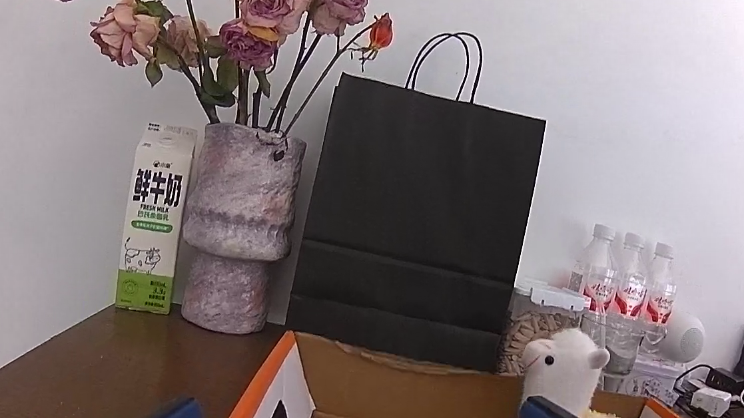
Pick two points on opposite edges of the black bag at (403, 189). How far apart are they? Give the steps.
Real size ≈ 24.9 cm
Opposite edges: (318, 171), (527, 215)
Size in pixels = sqrt((527 - 318)^2 + (215 - 171)^2) = 214 px
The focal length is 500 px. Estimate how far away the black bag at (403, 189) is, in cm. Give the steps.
Depth = focal length * real size / size in pixels = 500 * 24.9 / 214 = 58.2 cm
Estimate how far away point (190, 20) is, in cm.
49.1
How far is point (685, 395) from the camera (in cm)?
63.8
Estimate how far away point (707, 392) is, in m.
0.602
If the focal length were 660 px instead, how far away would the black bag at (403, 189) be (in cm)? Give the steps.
Depth = focal length * real size / size in pixels = 660 * 24.9 / 214 = 76.8 cm
